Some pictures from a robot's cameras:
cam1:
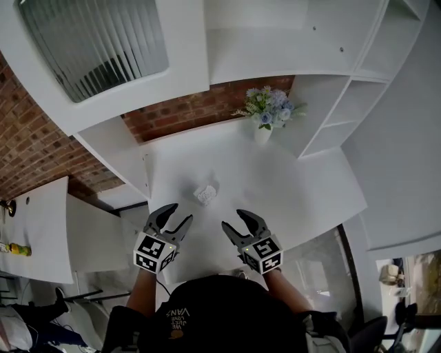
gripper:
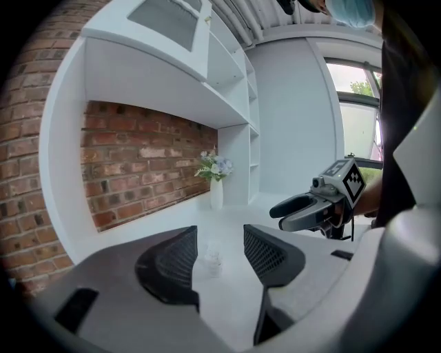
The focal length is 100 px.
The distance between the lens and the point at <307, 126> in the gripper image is 0.66 m.
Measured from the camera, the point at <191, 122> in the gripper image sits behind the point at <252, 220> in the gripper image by 0.13 m.
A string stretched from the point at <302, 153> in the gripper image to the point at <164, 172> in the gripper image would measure 0.99 m.
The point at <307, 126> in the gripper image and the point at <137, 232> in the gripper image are 1.25 m apart.
